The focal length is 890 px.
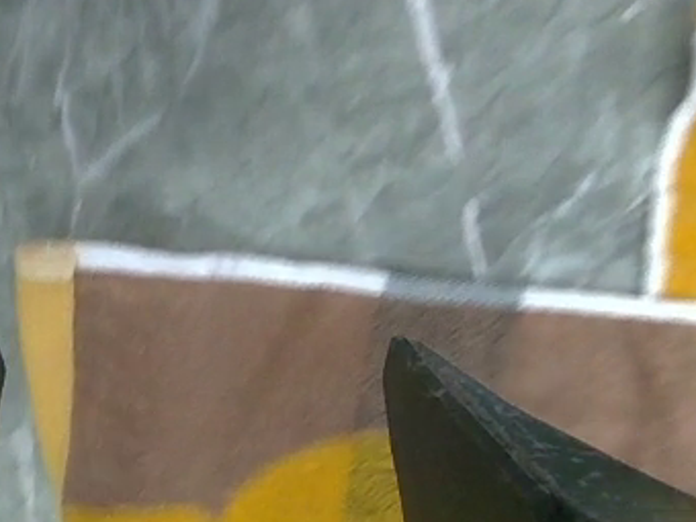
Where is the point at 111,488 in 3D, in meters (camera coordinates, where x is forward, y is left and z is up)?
(0.237, 0.065, -0.062)

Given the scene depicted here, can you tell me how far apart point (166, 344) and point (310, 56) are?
9.1cm

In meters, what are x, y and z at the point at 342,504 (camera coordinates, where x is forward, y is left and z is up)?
(0.274, 0.002, -0.074)

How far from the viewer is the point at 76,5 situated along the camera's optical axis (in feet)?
0.745

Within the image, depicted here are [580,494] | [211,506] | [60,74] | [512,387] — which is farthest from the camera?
[512,387]

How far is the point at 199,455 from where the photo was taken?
251 mm

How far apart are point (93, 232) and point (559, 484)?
0.177 metres

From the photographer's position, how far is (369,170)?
264mm

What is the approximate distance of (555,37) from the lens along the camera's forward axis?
0.916 ft

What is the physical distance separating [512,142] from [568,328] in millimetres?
62

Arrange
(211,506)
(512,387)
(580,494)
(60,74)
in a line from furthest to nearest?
1. (512,387)
2. (211,506)
3. (60,74)
4. (580,494)

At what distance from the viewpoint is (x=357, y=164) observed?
26.2 centimetres

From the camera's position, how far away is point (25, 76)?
0.738 feet

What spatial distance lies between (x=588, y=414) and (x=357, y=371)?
0.081 m

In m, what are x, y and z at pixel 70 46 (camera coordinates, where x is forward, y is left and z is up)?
(0.228, 0.074, 0.058)

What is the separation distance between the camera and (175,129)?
24.2cm

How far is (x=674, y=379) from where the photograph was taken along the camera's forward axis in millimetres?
308

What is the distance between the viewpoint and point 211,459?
25.4cm

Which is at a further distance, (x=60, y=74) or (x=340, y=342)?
(x=340, y=342)

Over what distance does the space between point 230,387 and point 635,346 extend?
0.135m

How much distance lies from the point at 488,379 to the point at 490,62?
9.7cm

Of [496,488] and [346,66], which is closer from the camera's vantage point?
[496,488]

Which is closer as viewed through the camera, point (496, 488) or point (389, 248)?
point (496, 488)
